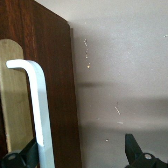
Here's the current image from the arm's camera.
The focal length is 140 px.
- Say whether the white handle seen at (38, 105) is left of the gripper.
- Yes.
